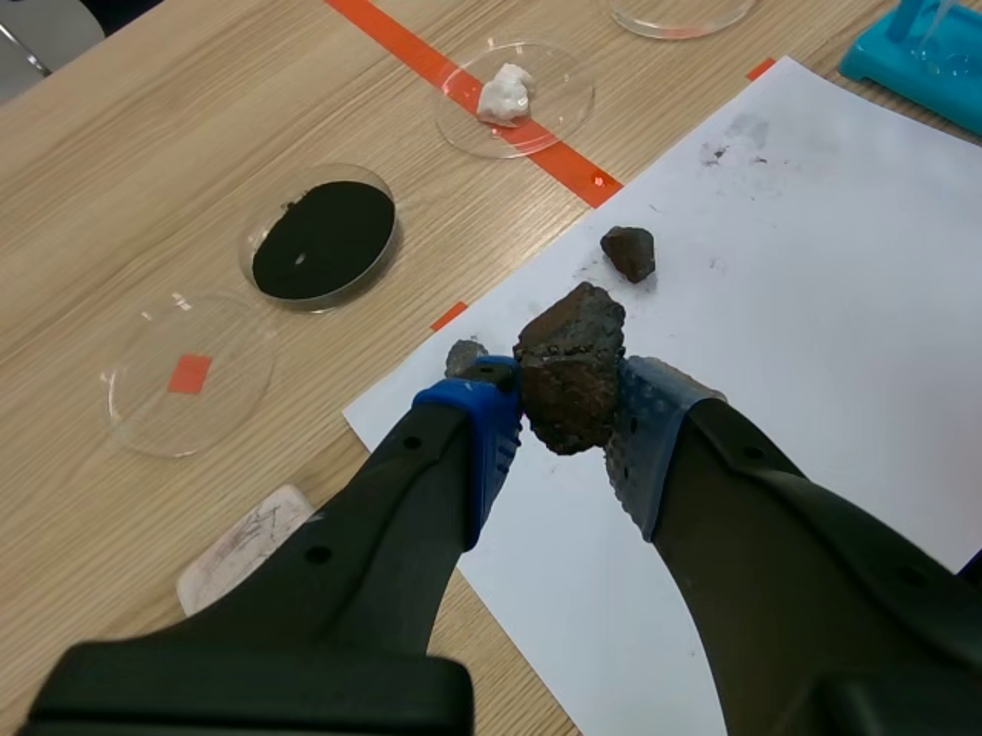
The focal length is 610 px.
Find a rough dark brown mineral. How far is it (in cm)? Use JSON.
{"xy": [571, 348], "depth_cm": 13.7}
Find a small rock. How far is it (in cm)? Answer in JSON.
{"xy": [458, 353], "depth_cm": 26.0}
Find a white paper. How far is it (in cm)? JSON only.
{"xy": [813, 218], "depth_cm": 27.9}
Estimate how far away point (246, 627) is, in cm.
6.8
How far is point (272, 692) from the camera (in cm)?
5.1
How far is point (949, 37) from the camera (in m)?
0.290
